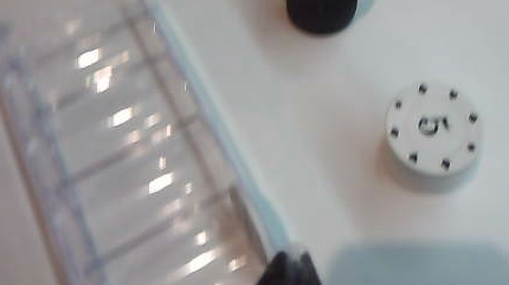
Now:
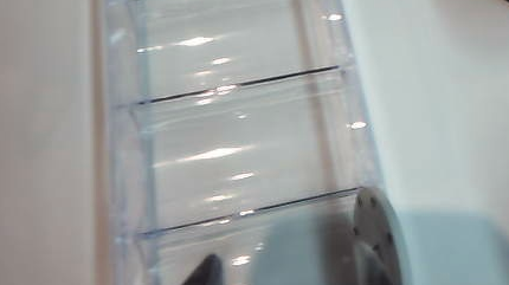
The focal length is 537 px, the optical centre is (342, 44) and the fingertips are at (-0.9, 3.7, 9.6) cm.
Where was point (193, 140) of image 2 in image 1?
[109, 197]
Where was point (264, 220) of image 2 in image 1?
[174, 230]
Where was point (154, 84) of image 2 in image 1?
[70, 170]
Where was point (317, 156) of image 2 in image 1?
[201, 177]
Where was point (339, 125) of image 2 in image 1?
[211, 152]
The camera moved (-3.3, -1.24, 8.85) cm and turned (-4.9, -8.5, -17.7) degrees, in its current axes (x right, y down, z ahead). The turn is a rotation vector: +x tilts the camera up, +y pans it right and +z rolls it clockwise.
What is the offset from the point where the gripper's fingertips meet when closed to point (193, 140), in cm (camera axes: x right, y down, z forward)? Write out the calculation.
Match in image 1: (109, 197)
Lens distortion: small
With the camera's turn undone = (109, 197) rotated by (4.9, 8.5, 17.7) degrees = (175, 82)
Parallax in y = 82 − 140 = -58 px
Pixels from centre = 82 − 44 = 38 px
Depth = (focal length × move down − pixels from centre × move ahead) / parallax = (537 × (-1.24) − 38 × 8.85) / (-58) = (-665.88 − 336.3) / (-58) = -1002.18 / (-58) = 17.3 cm
Right of the camera = (x − centre x) × depth / focal length = (193 − 342) × 17.3 / 537 = -4.8 cm
Down from the camera = (y − centre y) × depth / focal length = (140 − 44) × 17.3 / 537 = 3.1 cm
From the fingertips = (right, down, depth) − fingertips = (-4.8, 3.1, 17.3) − (-0.9, 3.7, 9.6) = (-3.9, -0.6, 7.7) cm
Is that point where the fingertips would close? no
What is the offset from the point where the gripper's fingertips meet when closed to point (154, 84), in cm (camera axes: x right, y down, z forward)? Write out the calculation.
Match in image 1: (70, 170)
Lens distortion: small
With the camera's turn undone = (70, 170) rotated by (4.9, 8.5, 17.7) degrees = (149, 47)
Parallax in y = 47 − 84 = -37 px
Pixels from centre = 47 − 44 = 3 px
Depth = (focal length × move down − pixels from centre × move ahead) / parallax = (537 × (-1.24) − 3 × 8.85) / (-37) = (-665.88 − 26.55) / (-37) = -692.43 / (-37) = 18.7 cm
Right of the camera = (x − centre x) × depth / focal length = (154 − 342) × 18.7 / 537 = -6.5 cm
Down from the camera = (y − centre y) × depth / focal length = (84 − 44) × 18.7 / 537 = 1.4 cm
From the fingertips = (right, down, depth) − fingertips = (-6.5, 1.4, 18.7) − (-0.9, 3.7, 9.6) = (-5.6, -2.3, 9.1) cm
Is that point where the fingertips would close? no
